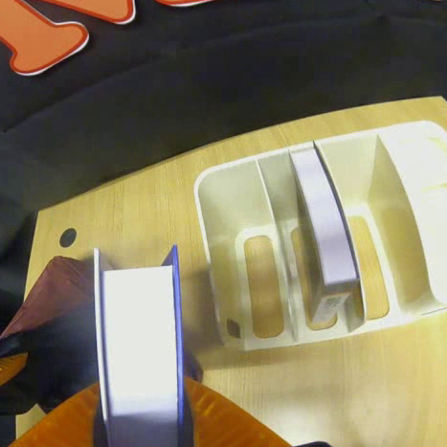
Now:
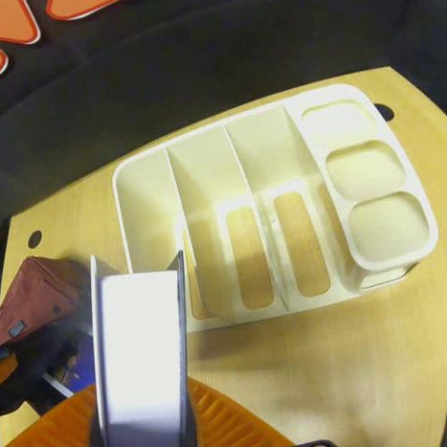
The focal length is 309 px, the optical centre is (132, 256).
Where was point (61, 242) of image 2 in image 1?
[100, 244]
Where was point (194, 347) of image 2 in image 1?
[253, 366]
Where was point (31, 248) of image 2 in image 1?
[62, 247]
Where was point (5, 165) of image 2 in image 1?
[49, 156]
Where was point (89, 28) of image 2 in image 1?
[189, 19]
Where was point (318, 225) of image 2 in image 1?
[381, 252]
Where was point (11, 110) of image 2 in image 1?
[73, 96]
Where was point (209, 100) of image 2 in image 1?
[278, 111]
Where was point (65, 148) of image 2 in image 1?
[120, 144]
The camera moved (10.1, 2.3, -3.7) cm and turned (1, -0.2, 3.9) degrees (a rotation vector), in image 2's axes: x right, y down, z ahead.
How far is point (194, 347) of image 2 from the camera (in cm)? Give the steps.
Same point in image 1: (253, 366)
Lens distortion: too large to triangulate
Estimated depth ≈ 44.6 cm
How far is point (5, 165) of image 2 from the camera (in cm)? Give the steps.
Same point in image 1: (49, 156)
Lens distortion: too large to triangulate
Estimated depth ≈ 60.5 cm
